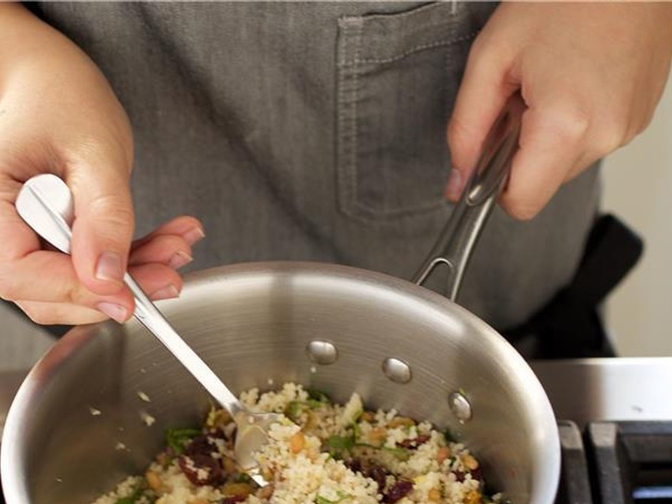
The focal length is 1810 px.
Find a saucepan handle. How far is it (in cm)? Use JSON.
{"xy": [472, 205], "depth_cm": 69.3}
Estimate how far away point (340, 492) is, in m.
0.663
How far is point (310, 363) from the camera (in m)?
0.700
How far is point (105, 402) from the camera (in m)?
0.677
